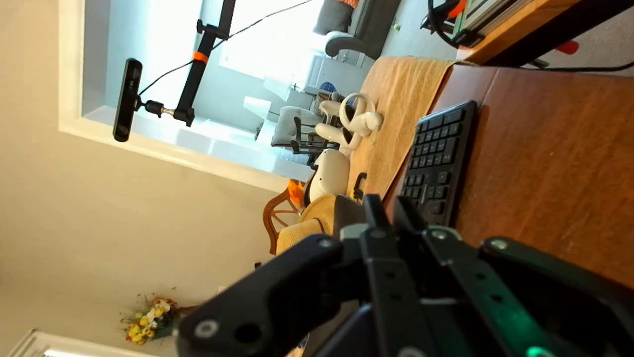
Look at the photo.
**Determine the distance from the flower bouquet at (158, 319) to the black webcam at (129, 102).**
around 214.4 cm

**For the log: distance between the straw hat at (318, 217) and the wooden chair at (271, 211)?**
around 103.9 cm

